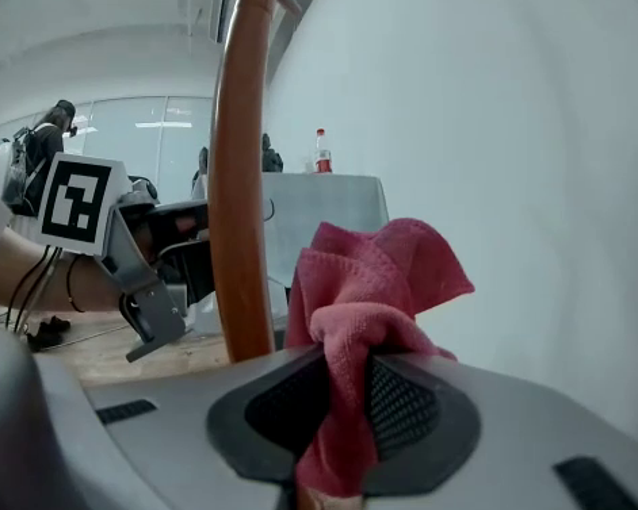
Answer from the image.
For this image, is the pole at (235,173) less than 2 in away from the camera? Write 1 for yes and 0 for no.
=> 0
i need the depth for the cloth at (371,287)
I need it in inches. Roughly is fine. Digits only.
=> 4
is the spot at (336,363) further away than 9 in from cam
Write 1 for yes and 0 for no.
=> 0
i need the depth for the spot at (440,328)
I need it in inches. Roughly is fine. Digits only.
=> 19
